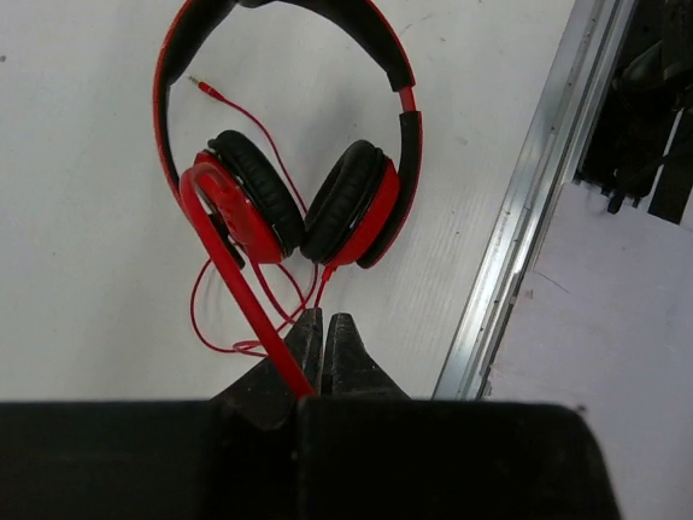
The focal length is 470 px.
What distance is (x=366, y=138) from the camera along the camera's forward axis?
441mm

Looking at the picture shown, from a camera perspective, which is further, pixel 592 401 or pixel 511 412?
pixel 592 401

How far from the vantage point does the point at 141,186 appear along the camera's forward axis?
0.436 metres

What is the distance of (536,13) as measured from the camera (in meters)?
0.447

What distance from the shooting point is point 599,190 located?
44.5cm

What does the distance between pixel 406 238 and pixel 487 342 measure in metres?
0.123

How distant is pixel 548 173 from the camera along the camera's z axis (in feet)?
1.474

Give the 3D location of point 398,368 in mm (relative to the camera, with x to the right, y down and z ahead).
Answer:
(48, 101, 437)

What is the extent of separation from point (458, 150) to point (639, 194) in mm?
177

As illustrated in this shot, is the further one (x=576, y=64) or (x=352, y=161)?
(x=576, y=64)

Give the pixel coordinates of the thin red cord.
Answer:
(245, 291)

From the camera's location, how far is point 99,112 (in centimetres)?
43.7

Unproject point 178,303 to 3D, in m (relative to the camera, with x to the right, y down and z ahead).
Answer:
(-0.154, 0.040, 0.435)

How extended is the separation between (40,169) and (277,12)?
0.863 feet

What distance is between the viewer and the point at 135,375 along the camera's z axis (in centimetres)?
43.2

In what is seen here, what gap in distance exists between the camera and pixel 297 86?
1.447ft

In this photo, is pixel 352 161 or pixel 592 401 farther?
pixel 592 401

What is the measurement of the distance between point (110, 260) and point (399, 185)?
288 mm
